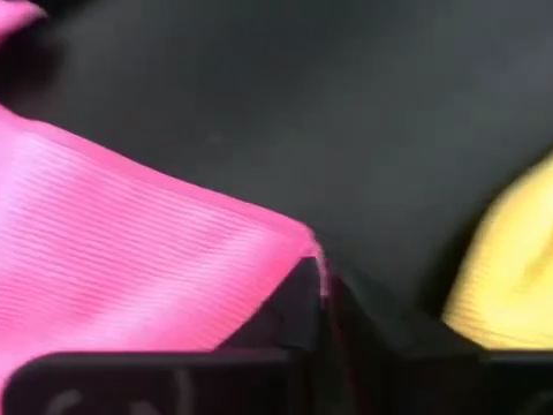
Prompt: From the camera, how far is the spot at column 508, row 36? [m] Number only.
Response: 0.141

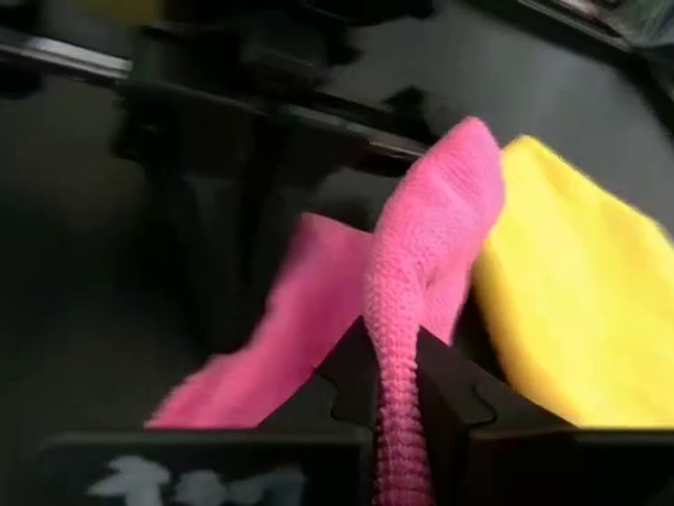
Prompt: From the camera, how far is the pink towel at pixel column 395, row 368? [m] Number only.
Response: 0.081

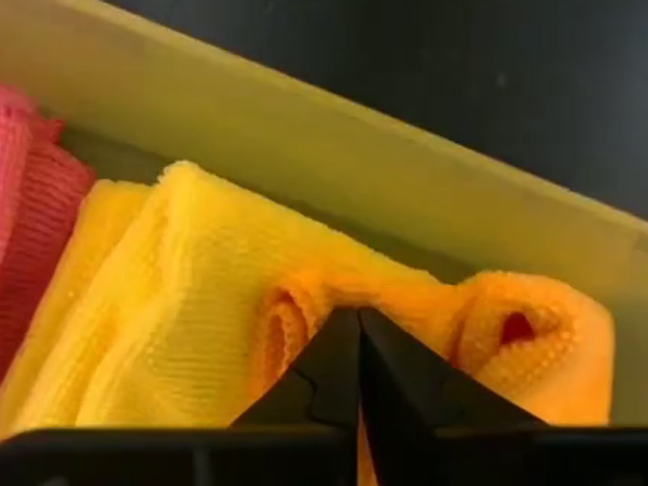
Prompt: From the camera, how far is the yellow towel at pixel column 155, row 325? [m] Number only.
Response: 0.099

